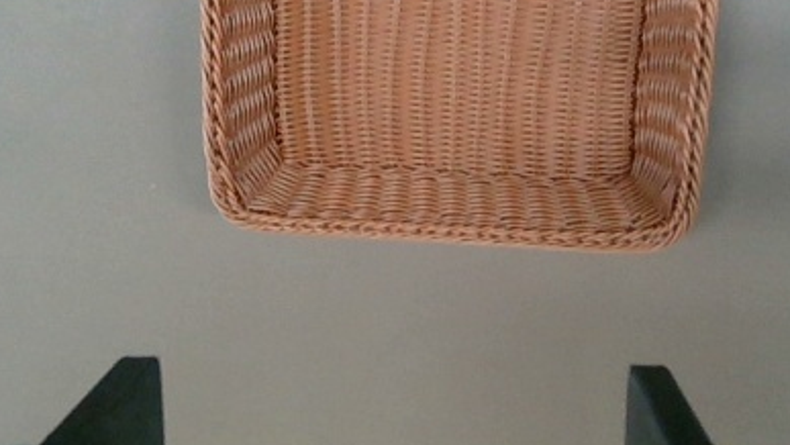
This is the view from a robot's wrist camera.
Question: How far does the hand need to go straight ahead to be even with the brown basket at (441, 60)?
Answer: roughly 0.441 m

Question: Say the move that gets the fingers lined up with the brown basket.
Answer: 0.007 m right, then 0.061 m up

